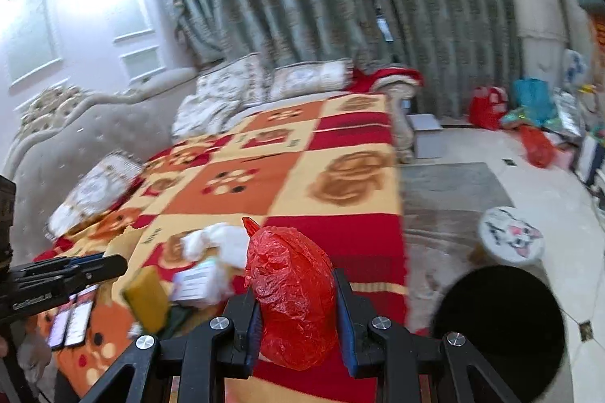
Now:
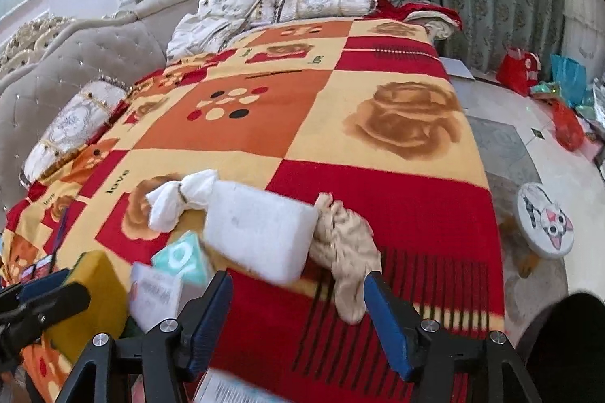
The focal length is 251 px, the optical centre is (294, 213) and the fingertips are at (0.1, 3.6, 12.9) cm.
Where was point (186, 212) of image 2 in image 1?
[208, 249]
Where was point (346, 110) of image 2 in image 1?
[309, 180]
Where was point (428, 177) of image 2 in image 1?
[354, 215]
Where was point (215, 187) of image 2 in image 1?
[227, 230]
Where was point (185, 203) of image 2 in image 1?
[208, 243]
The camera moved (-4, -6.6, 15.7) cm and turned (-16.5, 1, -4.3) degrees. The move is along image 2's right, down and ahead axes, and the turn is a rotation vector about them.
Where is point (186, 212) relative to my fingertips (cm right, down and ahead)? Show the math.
In image 1: (208, 249)
Lens distortion: too large to triangulate
Depth by eye ≈ 25.5 cm
Right of the camera ≈ -11.7 cm
Down from the camera ≈ -0.1 cm
From the fingertips = (right, down, depth) - fingertips = (-11.7, -0.1, 25.5) - (0.1, 3.6, 12.9) = (-11.8, -3.7, 12.6) cm
Between the fingers? no
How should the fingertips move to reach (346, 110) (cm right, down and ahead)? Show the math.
In image 1: (309, 180)
Lens distortion: too large to triangulate
Depth by eye ≈ 31.5 cm
Right of the camera ≈ 7.1 cm
Down from the camera ≈ -14.0 cm
From the fingertips = (right, down, depth) - fingertips = (7.1, -14.0, 31.5) - (0.1, 3.6, 12.9) = (7.0, -17.6, 18.6) cm
Between the fingers? no
